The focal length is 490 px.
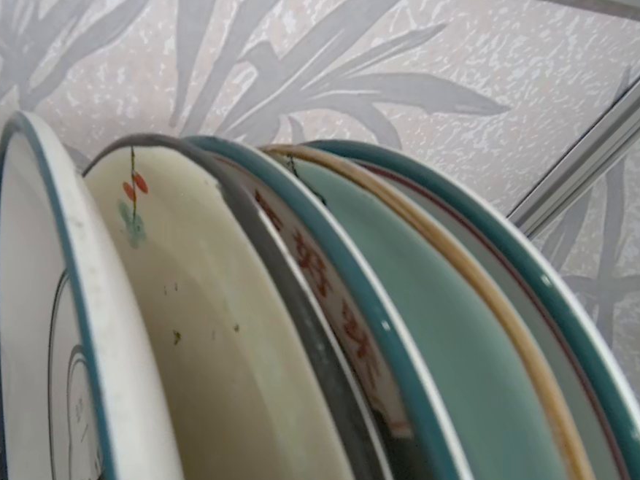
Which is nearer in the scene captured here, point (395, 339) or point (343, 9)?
point (395, 339)

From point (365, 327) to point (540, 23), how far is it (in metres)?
0.525

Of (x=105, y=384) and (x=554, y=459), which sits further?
(x=554, y=459)

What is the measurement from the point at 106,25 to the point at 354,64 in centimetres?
22.0

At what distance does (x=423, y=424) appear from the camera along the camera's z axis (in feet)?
0.247

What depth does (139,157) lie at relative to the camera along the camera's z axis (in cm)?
11.7

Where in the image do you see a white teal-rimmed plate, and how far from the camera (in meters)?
[105, 378], 0.058 meters

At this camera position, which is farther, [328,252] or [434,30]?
[434,30]

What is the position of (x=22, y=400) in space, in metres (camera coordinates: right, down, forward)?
(-0.119, 0.061, 0.173)

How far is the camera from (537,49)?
558mm

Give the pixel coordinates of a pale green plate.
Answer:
[498,410]

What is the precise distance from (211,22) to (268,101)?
0.092 m

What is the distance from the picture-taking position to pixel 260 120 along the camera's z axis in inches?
18.24

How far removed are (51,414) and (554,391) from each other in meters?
0.158

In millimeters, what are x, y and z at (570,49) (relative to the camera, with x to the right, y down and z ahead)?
(234, -171, 577)

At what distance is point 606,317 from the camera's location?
2.289ft

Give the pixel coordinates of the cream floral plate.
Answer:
[220, 362]

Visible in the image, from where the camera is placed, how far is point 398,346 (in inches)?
3.15

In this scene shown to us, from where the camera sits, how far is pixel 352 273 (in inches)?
3.39

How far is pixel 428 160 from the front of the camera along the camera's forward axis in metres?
0.612
